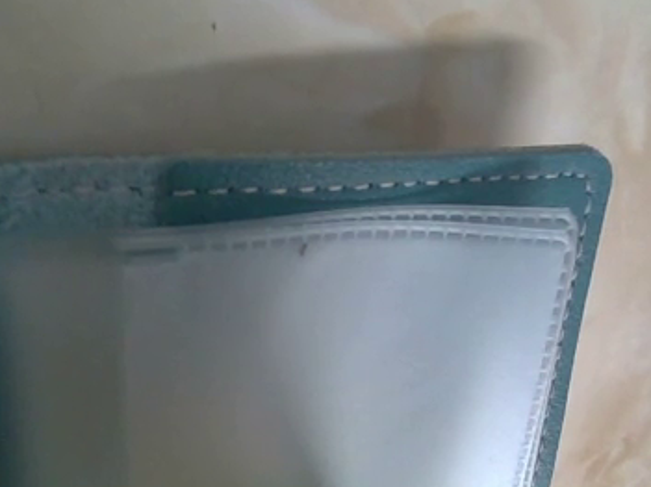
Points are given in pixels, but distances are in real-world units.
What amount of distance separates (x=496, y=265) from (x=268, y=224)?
0.037 m

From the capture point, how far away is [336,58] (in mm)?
82

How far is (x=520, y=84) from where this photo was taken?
0.103 metres

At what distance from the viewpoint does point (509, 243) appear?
0.326ft

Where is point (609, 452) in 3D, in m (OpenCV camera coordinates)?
(0.067, 0.049, 0.168)

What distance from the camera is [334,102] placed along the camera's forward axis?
0.084 m

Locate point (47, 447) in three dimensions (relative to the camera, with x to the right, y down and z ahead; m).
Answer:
(-0.028, 0.020, 0.071)

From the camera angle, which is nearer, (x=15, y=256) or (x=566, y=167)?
(x=15, y=256)

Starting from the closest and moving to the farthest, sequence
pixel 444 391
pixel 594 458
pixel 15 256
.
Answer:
pixel 15 256 → pixel 444 391 → pixel 594 458

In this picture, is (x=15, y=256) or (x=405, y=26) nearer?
(x=15, y=256)

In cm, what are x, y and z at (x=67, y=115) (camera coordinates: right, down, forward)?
(-2.3, -1.1, 6.6)

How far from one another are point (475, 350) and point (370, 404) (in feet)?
0.061

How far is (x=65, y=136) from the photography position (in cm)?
6.6

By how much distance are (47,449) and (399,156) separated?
50 mm

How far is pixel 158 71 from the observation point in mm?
70

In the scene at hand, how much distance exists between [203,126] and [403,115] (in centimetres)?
2.7

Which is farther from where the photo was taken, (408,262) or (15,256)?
(408,262)

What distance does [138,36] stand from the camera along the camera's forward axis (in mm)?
68

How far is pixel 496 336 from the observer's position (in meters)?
0.106

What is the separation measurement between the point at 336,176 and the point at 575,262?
49 mm

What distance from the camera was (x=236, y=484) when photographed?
87 millimetres

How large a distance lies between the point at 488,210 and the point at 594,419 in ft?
0.274

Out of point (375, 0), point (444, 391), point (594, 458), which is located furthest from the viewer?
point (594, 458)
